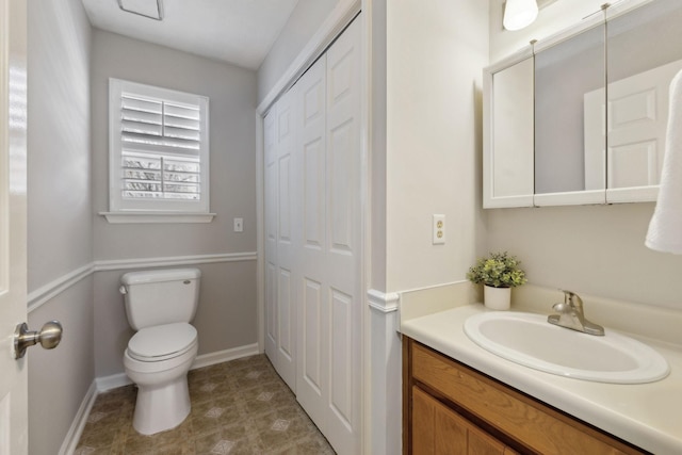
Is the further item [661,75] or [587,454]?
[661,75]

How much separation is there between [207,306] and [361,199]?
1.76m

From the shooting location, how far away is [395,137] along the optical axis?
3.37 feet

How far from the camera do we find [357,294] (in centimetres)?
121

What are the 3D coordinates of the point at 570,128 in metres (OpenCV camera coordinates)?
(0.82, -0.35, 1.03)

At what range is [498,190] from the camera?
3.94 ft

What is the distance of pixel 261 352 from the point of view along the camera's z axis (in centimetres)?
246

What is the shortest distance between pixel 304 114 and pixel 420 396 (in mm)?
1483

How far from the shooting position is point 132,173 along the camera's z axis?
199cm

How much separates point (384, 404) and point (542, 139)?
1162 mm

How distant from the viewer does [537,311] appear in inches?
44.7

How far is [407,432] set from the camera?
1.02 meters

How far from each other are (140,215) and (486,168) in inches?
85.2

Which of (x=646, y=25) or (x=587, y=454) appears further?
(x=646, y=25)

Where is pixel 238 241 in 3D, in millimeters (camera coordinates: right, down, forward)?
(-846, 114, 2375)

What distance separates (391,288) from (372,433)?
1.89 feet

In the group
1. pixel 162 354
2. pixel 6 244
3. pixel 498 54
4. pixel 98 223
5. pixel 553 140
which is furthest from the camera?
pixel 98 223

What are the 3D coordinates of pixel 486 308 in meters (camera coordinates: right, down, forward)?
(0.59, 0.33, 1.18)

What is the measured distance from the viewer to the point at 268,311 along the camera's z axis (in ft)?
7.64

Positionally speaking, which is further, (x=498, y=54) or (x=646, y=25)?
(x=498, y=54)

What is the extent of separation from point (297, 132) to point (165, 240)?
1.27 metres

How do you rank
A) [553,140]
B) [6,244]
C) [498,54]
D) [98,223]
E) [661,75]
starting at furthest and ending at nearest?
[98,223]
[498,54]
[553,140]
[661,75]
[6,244]

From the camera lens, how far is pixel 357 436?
1212 mm
